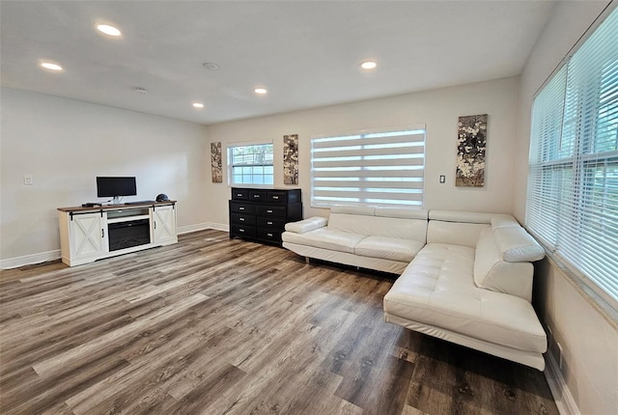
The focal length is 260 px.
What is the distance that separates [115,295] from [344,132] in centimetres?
385

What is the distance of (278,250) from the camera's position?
15.4ft

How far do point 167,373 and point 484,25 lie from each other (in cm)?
353

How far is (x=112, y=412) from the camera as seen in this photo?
1.47 metres

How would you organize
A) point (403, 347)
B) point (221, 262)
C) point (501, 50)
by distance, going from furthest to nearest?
point (221, 262), point (501, 50), point (403, 347)

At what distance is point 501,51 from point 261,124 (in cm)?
404

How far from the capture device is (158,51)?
2.56 m

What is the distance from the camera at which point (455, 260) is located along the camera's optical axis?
267cm

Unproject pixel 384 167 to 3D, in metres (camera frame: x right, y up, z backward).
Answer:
(1.20, 0.63, -4.16)

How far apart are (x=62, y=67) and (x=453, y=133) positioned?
481 centimetres

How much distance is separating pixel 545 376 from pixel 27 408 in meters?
3.13

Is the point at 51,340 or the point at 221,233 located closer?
the point at 51,340

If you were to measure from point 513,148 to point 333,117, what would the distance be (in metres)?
2.60

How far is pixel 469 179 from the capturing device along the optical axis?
3539 millimetres

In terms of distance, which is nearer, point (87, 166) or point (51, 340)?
point (51, 340)

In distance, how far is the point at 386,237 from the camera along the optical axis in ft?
12.2

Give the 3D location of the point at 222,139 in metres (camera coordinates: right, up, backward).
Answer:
(-2.00, 1.57, -6.09)

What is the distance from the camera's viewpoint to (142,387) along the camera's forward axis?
1.65m

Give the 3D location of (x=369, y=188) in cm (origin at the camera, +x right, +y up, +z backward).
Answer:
(100, 31, -435)

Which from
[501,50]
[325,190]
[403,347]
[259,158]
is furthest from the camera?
[259,158]

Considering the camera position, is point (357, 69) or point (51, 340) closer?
point (51, 340)

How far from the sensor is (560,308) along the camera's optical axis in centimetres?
163

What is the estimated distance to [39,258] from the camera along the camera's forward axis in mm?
3979
